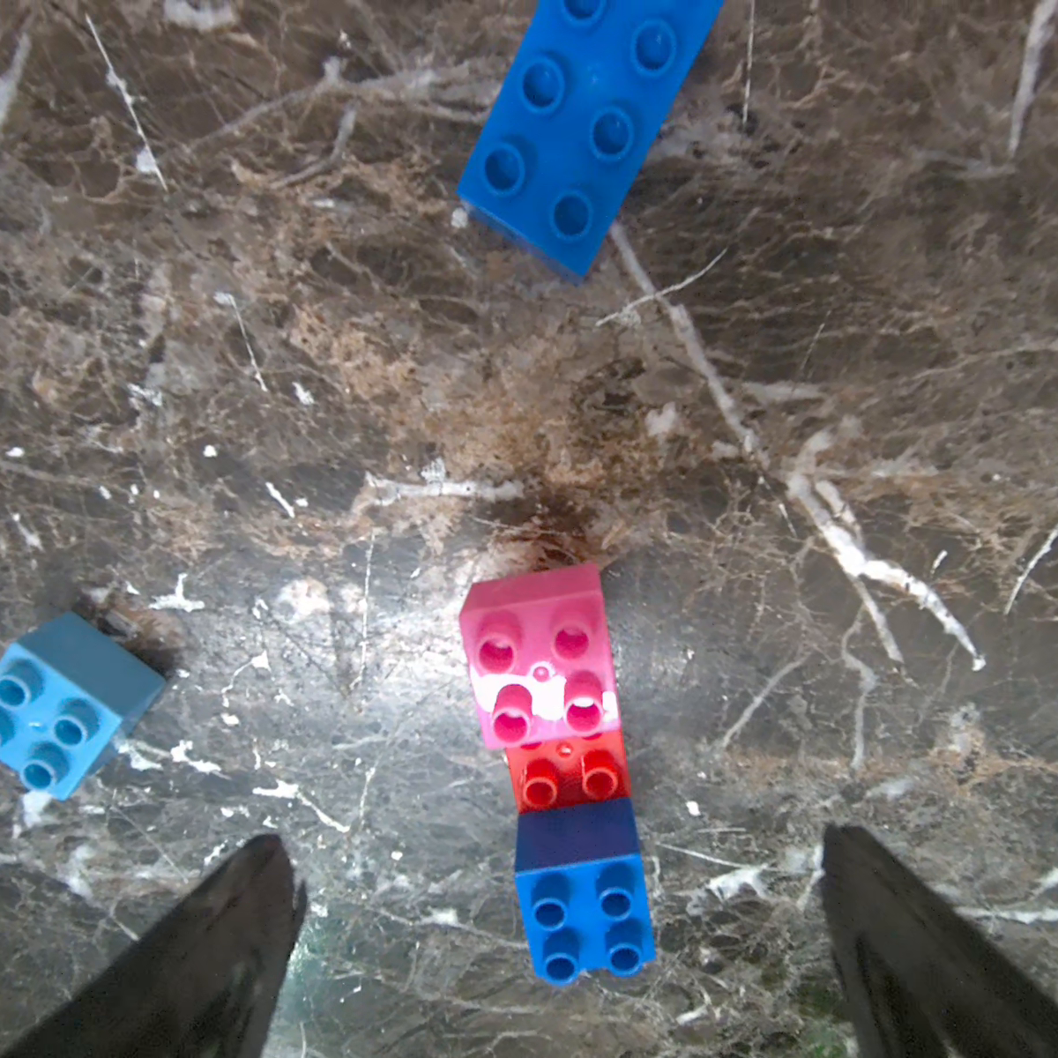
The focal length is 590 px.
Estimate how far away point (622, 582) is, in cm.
16.8
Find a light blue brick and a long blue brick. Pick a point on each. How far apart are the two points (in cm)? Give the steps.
Light blue brick: pixel (57, 706), depth ~ 15.4 cm
Long blue brick: pixel (584, 119), depth ~ 12.1 cm
Difference in the image plane ~ 18.2 cm
Depth difference = 15.4 - 12.1 = 3.3 cm
Total distance = sqrt(difference in the image plane**2 + depth difference**2) = sqrt(18.2**2 + 3.3**2) = 18.5 cm
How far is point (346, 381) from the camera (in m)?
0.153
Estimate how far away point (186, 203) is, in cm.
14.2
